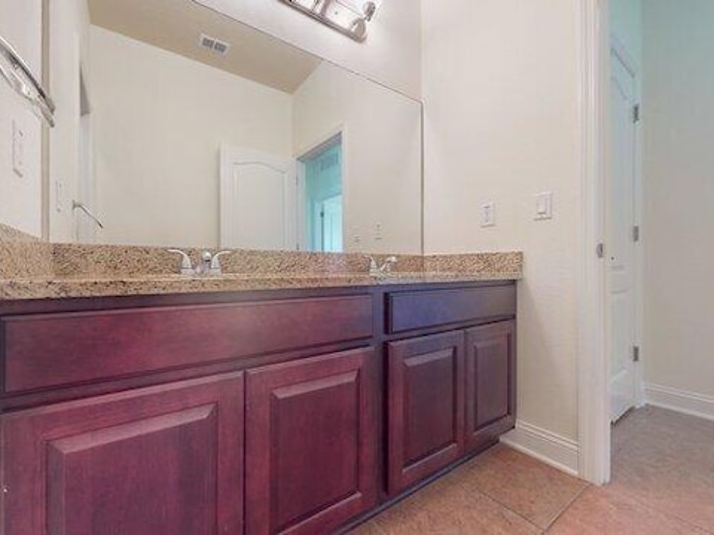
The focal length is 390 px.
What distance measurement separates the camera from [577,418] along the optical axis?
172 cm

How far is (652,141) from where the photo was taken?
104 inches

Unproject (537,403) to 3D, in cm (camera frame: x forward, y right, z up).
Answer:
(184, 78, -60)

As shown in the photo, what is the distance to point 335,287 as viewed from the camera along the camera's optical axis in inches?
43.9

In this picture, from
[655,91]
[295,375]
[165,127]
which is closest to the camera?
[295,375]

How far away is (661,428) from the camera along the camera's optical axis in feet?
7.34

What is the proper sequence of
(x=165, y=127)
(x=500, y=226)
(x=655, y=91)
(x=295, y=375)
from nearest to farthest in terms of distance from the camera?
(x=295, y=375) → (x=165, y=127) → (x=500, y=226) → (x=655, y=91)

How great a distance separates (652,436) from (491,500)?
1175 mm

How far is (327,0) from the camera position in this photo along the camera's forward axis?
1.83m

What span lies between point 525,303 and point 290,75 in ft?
4.86

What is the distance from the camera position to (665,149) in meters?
2.58

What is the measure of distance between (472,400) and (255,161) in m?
1.31

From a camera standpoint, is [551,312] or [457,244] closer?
[551,312]

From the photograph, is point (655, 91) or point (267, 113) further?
point (655, 91)

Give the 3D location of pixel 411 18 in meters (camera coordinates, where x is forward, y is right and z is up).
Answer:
(2.26, 0.29, 1.41)

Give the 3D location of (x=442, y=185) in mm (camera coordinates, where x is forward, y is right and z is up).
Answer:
(2206, 449, 452)

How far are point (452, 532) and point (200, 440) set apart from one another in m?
0.92

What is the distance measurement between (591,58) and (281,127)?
1.27 meters

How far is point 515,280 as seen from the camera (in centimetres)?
188

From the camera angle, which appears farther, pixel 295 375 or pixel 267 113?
pixel 267 113

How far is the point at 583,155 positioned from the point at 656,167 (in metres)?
1.31

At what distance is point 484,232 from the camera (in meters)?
2.02

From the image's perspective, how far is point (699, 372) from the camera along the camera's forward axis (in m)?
2.47
